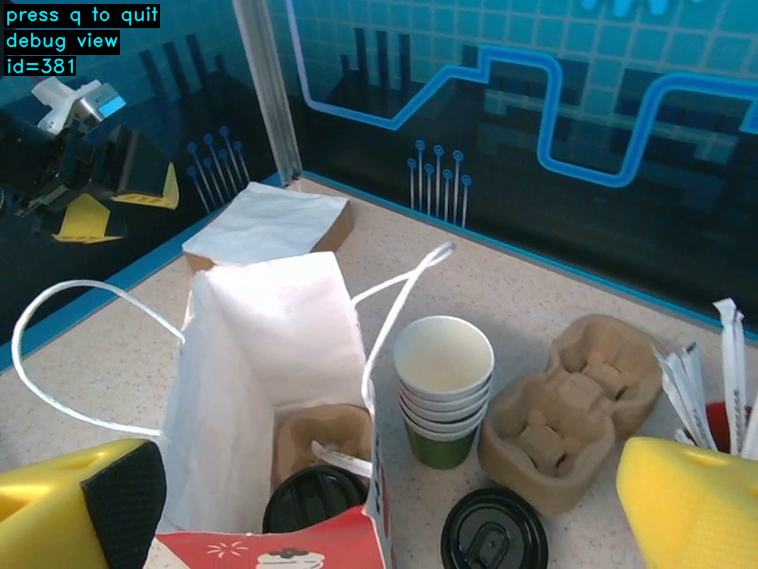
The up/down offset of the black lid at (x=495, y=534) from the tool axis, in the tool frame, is 0.31 metres down.
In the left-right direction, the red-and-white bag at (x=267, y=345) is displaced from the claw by 0.11 metres to the left.
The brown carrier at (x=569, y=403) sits 0.44 metres from the camera.
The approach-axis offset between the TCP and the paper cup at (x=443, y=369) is 0.28 metres.
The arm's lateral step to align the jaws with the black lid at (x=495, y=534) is 0.10 metres to the right.
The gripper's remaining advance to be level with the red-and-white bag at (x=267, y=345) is 0.30 metres.
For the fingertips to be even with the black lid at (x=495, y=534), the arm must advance 0.21 metres.
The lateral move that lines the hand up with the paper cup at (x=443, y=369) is 0.05 metres to the right.
